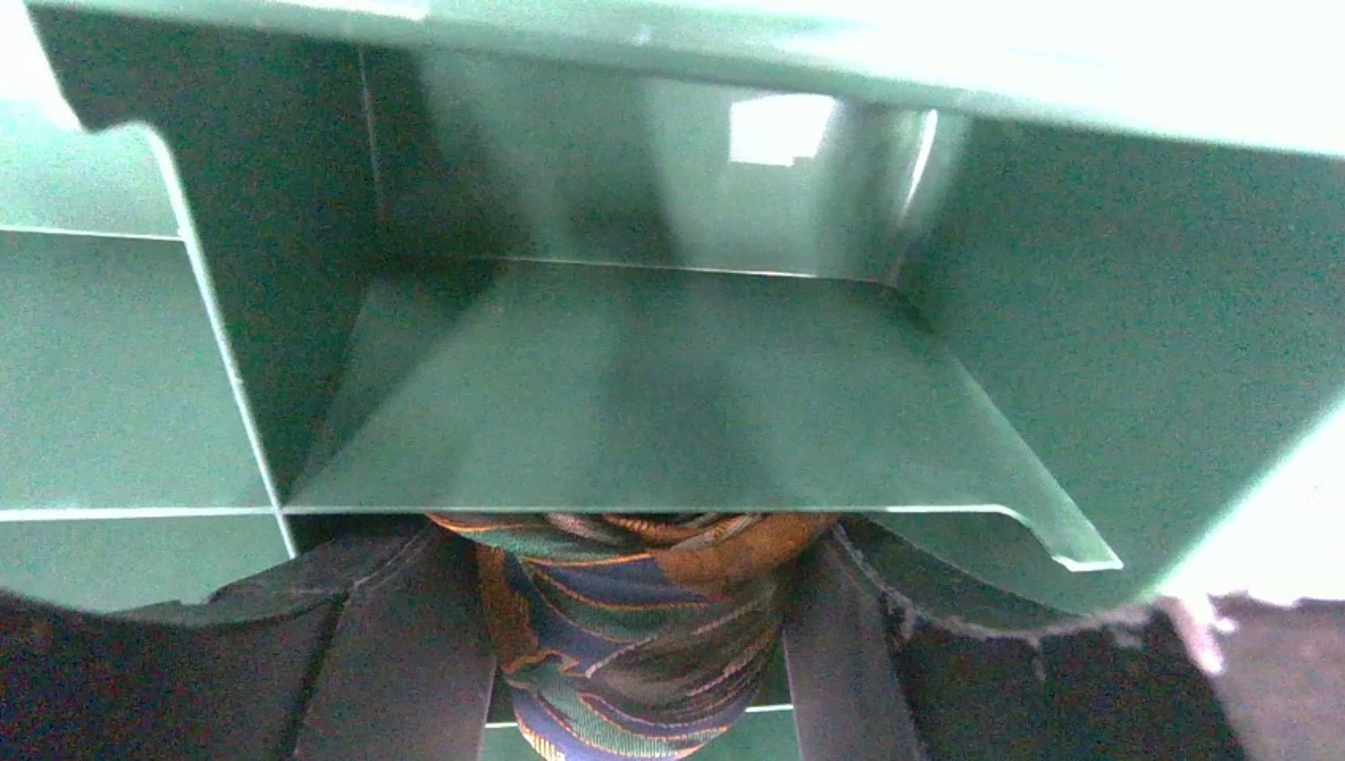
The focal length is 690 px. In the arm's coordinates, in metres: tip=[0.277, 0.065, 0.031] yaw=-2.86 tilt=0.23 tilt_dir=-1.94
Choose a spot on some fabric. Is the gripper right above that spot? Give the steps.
Fabric: pixel (636, 601)
Where the gripper would land: (645, 467)
Gap right in the image ≈ -0.005 m
Gap up in the image ≈ 0.018 m, after correcting for the viewing angle (in raw pixels, the point is below the landing spot)
Image right, in the arm's axes = (cos(yaw), sin(yaw)) = (cos(-2.86), sin(-2.86)) = (-0.961, -0.278)
Image up, in the arm's axes = (-sin(yaw), cos(yaw)) = (0.278, -0.961)
Move = gap right × image right + gap up × image up = -0.005 × (-0.961, -0.278) + 0.018 × (0.278, -0.961) = (0.010, -0.016) m
Goal = tip + move = (0.277, 0.065) + (0.010, -0.016) = (0.287, 0.049) m
Distance to move = √(0.010² + (-0.016)²) = 0.019 m
Lined up (within 0.02 m)? 0.019 < 0.02, so yes
